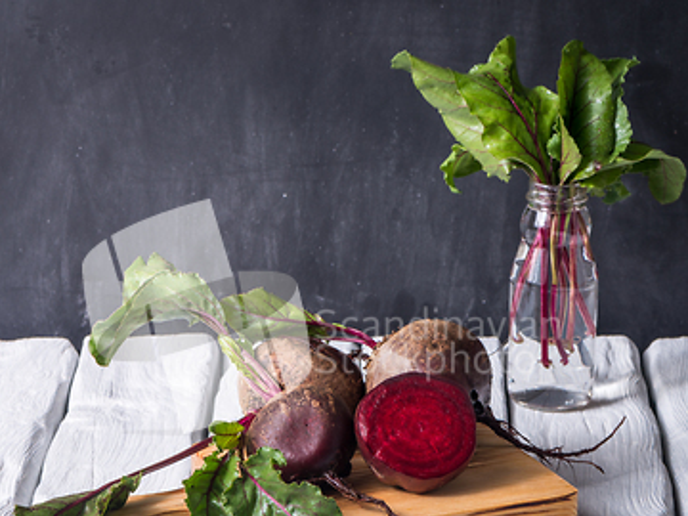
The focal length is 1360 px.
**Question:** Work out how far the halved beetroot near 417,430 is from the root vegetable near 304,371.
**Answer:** 10.6 cm

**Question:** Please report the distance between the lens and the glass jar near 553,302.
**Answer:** 93.8 cm

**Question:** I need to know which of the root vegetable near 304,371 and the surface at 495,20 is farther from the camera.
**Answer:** the surface at 495,20

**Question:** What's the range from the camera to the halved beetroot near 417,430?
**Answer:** 82.1 cm

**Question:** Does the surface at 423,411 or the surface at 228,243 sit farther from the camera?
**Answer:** the surface at 228,243

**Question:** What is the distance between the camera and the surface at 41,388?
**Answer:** 105.0 cm

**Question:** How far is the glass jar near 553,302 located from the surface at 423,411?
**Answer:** 16.5 cm

